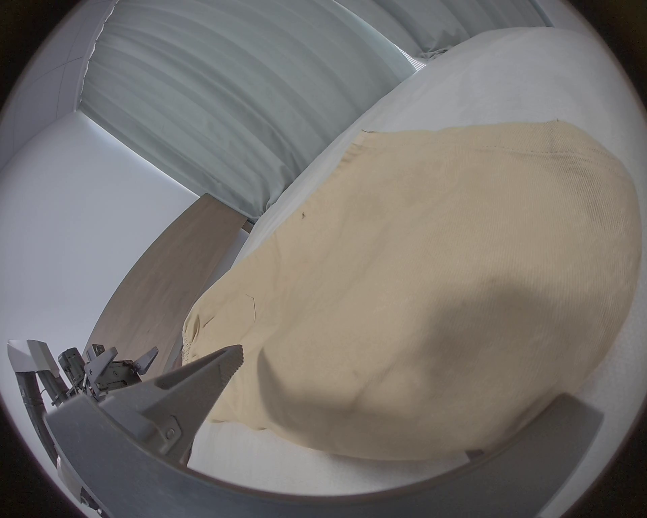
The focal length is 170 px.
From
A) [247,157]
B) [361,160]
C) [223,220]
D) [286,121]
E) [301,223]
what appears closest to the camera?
[361,160]

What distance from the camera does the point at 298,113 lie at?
2.569 feet

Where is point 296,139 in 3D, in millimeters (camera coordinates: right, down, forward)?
(-155, -698, 892)

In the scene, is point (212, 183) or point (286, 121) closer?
point (286, 121)

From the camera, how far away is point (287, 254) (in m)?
0.213

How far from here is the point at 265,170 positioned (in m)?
1.024

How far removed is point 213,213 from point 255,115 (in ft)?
2.329

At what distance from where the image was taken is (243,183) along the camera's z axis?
1.098m

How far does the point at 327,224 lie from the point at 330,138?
0.962 metres

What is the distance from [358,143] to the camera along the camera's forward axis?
0.188m

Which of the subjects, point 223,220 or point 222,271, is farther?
point 223,220

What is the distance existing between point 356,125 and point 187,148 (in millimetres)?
1136

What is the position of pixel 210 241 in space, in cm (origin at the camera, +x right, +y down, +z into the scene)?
(-71.8, -11.8, 100.3)

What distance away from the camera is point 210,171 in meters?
1.028

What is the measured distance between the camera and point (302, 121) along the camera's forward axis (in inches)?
32.08

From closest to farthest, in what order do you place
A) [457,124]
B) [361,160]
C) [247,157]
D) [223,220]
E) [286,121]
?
[457,124], [361,160], [286,121], [247,157], [223,220]

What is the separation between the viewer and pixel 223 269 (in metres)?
0.994

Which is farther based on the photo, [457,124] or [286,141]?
[286,141]

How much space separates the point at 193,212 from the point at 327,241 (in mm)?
1259

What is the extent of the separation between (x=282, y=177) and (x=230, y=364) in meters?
1.144

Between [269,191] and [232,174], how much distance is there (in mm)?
290

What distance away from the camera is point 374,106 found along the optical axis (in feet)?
1.968

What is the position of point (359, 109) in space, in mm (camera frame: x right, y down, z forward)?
(194, -798, 742)
